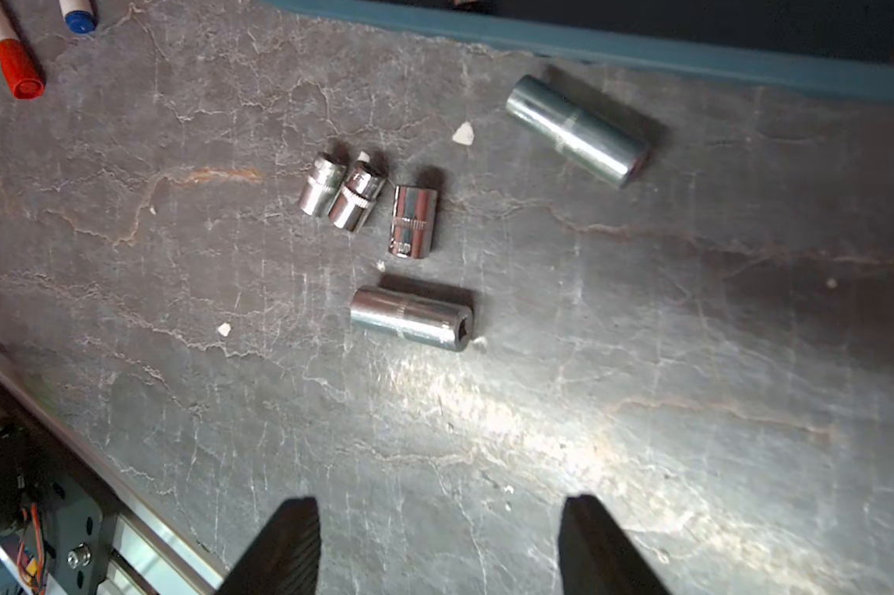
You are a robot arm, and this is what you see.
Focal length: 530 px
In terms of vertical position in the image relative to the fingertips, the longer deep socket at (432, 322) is further up.
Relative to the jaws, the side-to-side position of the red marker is 26.2 cm left.
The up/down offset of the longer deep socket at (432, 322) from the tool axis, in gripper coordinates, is 2.9 cm down.
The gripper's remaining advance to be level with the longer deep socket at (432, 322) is 10.0 cm.
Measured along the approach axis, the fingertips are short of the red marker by 27.5 cm.
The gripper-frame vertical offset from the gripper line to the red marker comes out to 2.0 cm up.
